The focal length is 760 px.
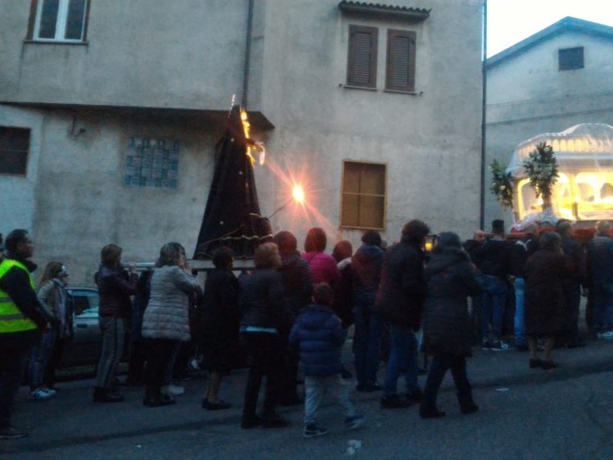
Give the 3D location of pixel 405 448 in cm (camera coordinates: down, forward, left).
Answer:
(189, 653, -85)

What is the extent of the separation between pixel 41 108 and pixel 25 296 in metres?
10.3

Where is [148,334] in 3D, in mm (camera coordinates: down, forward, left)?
(1192, 8684, 1803)

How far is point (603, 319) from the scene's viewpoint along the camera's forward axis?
11.9m

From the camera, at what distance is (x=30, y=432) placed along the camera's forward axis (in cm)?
790

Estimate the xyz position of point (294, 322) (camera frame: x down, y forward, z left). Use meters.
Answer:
(0.94, 7.71, 0.12)

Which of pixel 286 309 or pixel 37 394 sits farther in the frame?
pixel 37 394

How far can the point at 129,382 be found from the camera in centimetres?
1076

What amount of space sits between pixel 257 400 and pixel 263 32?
403 inches

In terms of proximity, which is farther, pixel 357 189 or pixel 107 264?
pixel 357 189

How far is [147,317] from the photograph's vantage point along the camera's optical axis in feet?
28.7

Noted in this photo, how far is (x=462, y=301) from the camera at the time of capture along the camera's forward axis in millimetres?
7452

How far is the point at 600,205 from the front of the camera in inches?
694

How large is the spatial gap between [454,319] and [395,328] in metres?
0.76

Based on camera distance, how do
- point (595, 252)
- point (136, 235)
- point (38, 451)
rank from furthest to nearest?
point (136, 235) → point (595, 252) → point (38, 451)

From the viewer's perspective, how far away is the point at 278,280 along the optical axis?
300 inches

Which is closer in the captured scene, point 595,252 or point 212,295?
point 212,295

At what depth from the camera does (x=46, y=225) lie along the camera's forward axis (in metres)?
16.3

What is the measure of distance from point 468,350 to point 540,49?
75.4ft

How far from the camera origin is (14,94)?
53.9 ft

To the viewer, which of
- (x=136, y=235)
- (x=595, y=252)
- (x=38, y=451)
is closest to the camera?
(x=38, y=451)

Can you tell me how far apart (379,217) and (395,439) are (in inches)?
430

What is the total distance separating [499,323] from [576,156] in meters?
7.68
